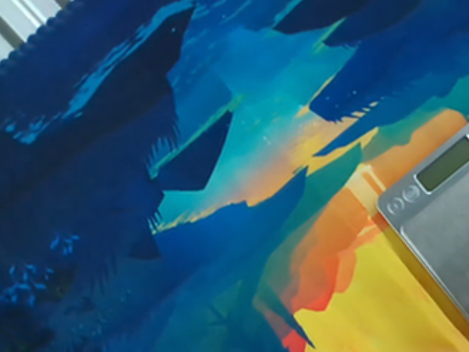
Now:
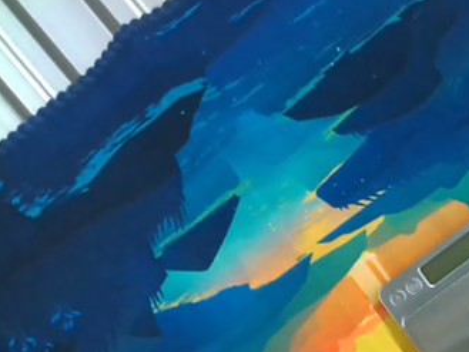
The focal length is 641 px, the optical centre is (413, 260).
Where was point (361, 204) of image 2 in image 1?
[354, 116]
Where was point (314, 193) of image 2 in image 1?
[307, 107]
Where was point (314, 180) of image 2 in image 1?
[306, 94]
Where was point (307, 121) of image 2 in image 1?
[296, 35]
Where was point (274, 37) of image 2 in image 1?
out of view
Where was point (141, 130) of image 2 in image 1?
[132, 52]
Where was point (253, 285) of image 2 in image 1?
[250, 202]
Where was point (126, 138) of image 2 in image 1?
[117, 61]
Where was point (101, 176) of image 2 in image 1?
[94, 99]
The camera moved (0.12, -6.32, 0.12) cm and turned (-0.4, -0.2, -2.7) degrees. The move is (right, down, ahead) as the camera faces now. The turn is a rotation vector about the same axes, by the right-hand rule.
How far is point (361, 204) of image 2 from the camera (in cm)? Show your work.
Same point in image 1: (354, 116)
Lens distortion: small
With the camera's turn undone = (354, 116) rotated by (0.4, 0.2, 2.7) degrees = (363, 109)
Shift in y = 109 - 204 = -95 px
Pixels from centre = 109 - 260 = -151 px
Depth = (focal length * move down - pixels from centre * move ahead) / shift = (641 * (-6.32) - (-151) * 0.12) / (-95) = (-4051.12 - (-18.12)) / (-95) = -4033 / (-95) = 42.5 cm
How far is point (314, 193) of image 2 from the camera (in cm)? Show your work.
Same point in image 1: (307, 107)
Lens distortion: small
With the camera's turn undone = (307, 107) rotated by (0.4, 0.2, 2.7) degrees = (317, 98)
Shift in y = 98 - 193 = -95 px
Pixels from centre = 98 - 260 = -162 px
Depth = (focal length * move down - pixels from centre * move ahead) / shift = (641 * (-6.32) - (-162) * 0.12) / (-95) = (-4051.12 - (-19.44)) / (-95) = -4031.68 / (-95) = 42.4 cm
